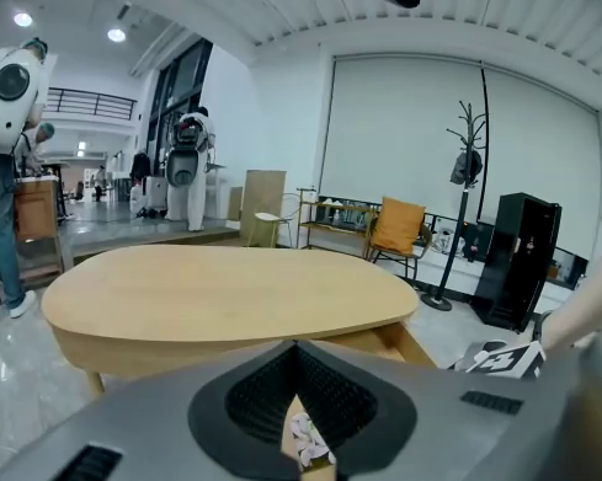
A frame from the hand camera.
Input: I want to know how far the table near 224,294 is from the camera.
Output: Around 36 cm.
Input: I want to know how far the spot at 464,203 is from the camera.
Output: Around 125 cm.
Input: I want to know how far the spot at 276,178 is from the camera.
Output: Around 225 cm.
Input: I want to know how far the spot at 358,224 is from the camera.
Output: Around 213 cm.
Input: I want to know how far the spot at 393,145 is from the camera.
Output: Around 180 cm.
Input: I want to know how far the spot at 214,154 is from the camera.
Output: Around 254 cm.
